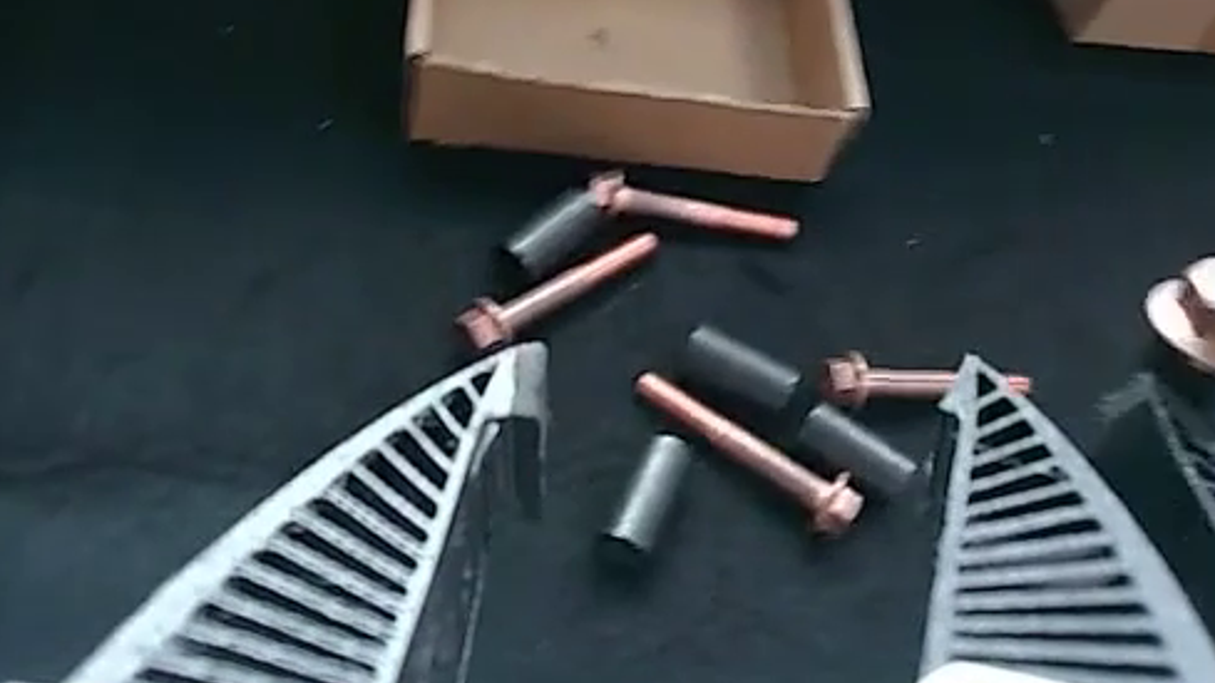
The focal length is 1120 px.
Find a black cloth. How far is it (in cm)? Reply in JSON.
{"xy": [162, 254], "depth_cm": 33.6}
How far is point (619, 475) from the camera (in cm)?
32.3
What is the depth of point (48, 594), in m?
0.273
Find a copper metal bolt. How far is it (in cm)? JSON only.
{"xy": [614, 194], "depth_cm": 36.8}
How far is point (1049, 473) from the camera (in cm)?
10.5
